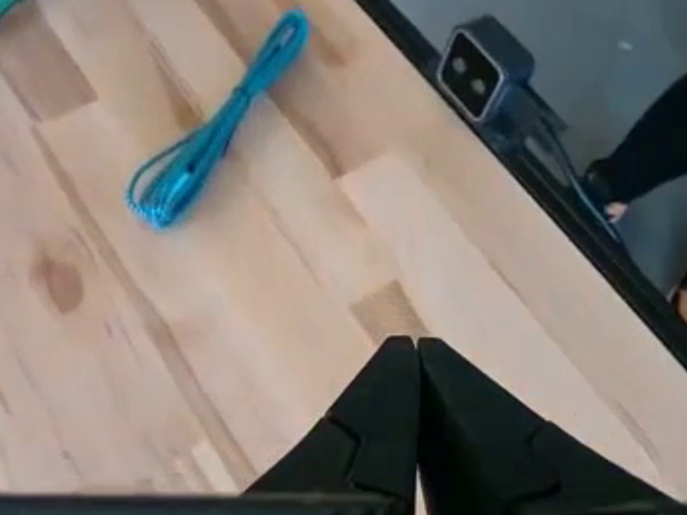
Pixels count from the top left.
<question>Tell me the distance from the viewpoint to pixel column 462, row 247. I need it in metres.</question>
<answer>0.364 metres</answer>
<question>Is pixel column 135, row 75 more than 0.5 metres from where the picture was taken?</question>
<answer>no</answer>
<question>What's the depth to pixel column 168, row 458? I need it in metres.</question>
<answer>0.299 metres</answer>
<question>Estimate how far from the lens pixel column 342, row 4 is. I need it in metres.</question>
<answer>0.444 metres</answer>
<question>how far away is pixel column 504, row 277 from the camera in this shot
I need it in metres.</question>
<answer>0.358 metres</answer>
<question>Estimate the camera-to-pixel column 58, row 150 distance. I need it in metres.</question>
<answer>0.370 metres</answer>
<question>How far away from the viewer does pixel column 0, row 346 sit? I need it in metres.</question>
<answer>0.316 metres</answer>
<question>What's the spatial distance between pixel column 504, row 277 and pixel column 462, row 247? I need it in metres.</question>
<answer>0.029 metres</answer>
